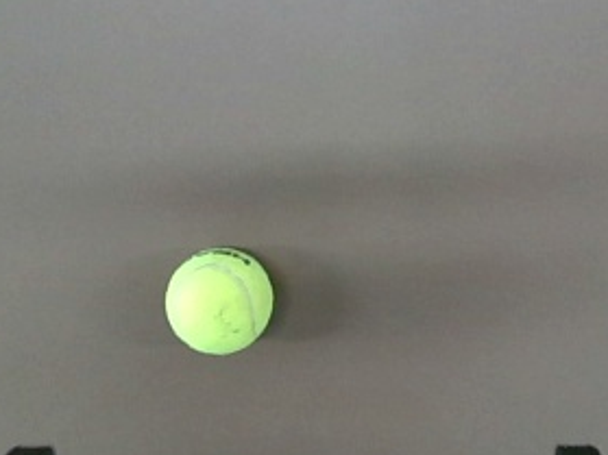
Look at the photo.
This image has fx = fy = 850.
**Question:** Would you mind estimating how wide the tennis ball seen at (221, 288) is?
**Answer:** 0.064 metres

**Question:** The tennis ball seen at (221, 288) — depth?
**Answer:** 0.498 metres

